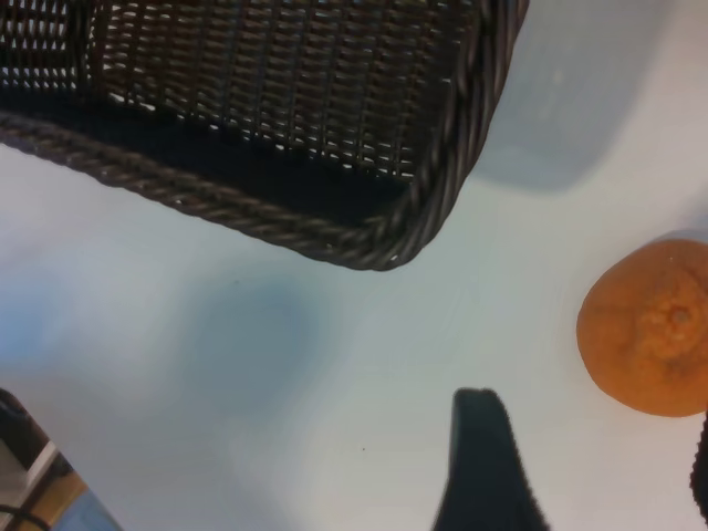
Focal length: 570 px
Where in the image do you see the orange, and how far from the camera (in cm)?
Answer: <649, 329>, 27 cm
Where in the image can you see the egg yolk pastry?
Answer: I can't tell, because I don't see any egg yolk pastry.
